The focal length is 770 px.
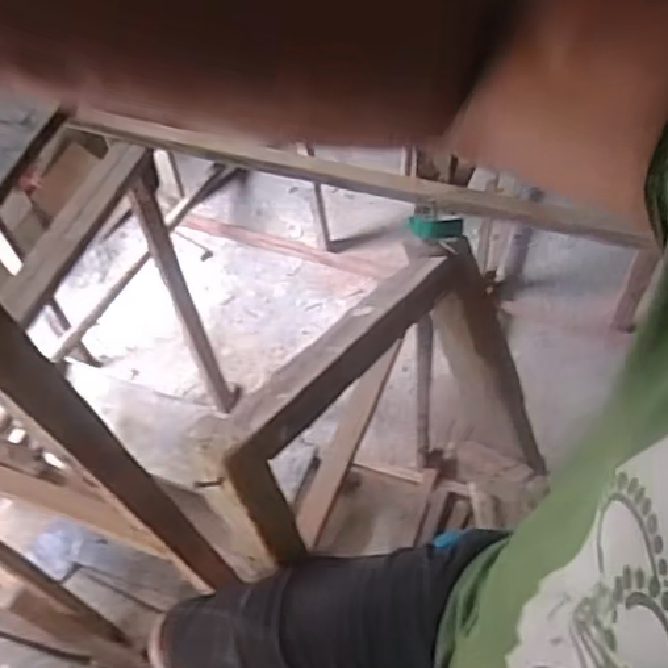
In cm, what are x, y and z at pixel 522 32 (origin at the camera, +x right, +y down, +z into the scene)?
(8.2, -13.0, 32.0)

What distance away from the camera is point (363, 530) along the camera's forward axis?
2.809 m

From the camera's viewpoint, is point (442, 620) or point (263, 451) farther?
point (263, 451)

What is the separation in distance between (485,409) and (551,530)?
1.712 feet

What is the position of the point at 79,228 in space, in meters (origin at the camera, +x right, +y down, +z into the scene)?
(-0.532, -0.227, 1.673)

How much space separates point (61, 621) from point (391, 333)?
1.901 m

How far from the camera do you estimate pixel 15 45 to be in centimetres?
24.9

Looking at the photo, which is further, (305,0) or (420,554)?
(420,554)

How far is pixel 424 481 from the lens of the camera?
9.138ft

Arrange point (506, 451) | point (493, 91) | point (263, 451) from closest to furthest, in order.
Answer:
1. point (493, 91)
2. point (263, 451)
3. point (506, 451)

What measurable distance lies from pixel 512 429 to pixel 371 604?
34.2 cm

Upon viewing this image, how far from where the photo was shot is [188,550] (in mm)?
945

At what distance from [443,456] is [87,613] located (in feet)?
3.998

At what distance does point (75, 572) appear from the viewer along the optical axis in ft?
9.046

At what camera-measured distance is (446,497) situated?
277.2 centimetres

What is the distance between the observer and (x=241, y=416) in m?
0.716

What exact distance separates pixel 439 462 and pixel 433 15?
2528mm

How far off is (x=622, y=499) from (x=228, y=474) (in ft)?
1.425

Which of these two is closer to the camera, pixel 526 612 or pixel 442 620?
pixel 526 612

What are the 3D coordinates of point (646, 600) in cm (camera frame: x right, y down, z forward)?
(11.3, 9.6, 27.6)

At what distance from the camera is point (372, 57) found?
0.327 meters

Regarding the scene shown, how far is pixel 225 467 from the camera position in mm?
682

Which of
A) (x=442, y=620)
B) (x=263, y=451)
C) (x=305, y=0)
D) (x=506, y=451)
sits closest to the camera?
(x=305, y=0)
